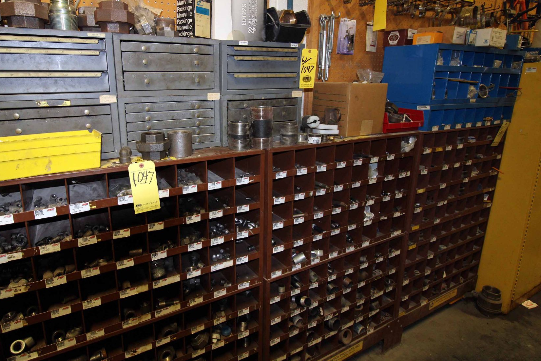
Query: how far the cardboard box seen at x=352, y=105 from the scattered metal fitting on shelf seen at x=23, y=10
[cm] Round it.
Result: 120 cm
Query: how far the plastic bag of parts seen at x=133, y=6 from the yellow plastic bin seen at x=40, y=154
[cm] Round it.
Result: 61 cm
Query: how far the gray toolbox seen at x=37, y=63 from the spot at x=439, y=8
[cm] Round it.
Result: 224 cm
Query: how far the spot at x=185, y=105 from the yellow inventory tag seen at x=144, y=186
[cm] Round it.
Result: 35 cm
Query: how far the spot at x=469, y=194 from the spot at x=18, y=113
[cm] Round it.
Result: 222 cm
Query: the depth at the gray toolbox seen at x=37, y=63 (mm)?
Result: 1052 mm
